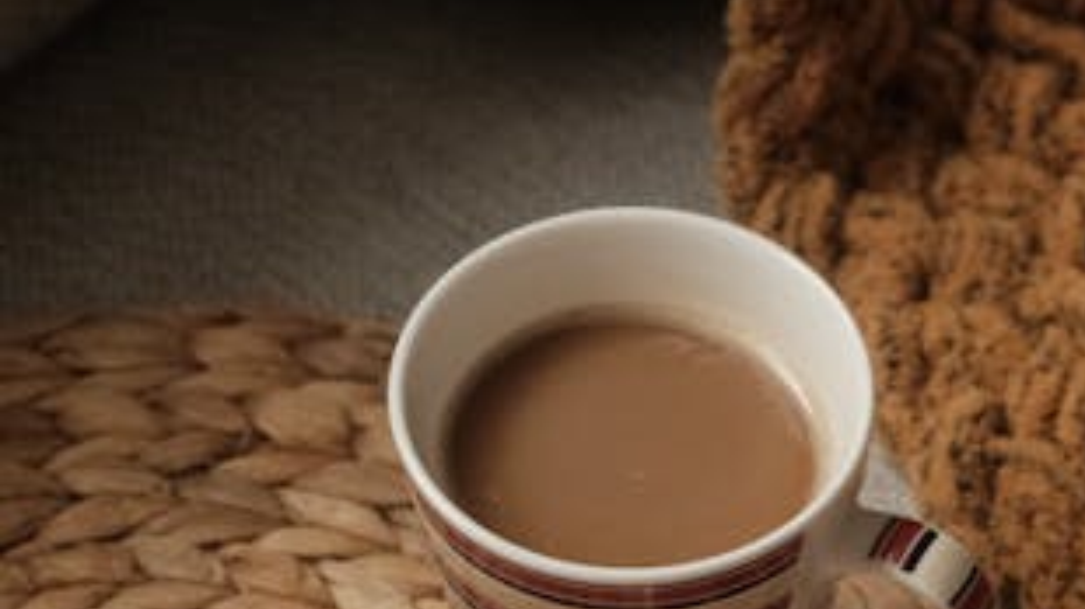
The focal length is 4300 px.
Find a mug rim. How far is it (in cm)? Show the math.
Position in the image: (603, 568)
Edges: (390, 414), (873, 393)
Apparent size = √((873 - 390)² + (414 - 393)²) = 483 px
Real size ≈ 8.2 cm
Distance = focal length · real size / apparent size = 4300 · 8.2 / 483 = 73.0 cm
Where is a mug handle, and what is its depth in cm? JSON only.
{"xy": [929, 582], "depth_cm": 75.8}
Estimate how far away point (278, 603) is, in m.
0.813
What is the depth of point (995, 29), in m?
0.881
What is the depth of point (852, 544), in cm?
75.6
